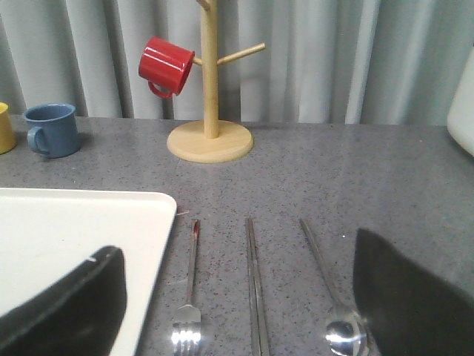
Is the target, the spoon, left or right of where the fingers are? Right.
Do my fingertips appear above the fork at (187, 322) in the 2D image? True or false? True.
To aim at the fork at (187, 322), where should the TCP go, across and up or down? Left 47mm / down 173mm.
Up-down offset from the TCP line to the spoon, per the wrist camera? Down 176mm.
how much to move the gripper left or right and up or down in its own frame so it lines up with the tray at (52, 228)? Left 221mm / down 147mm.
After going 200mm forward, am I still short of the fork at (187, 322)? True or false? False.
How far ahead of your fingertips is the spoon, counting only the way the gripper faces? 156mm.
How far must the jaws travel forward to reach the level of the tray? 284mm.
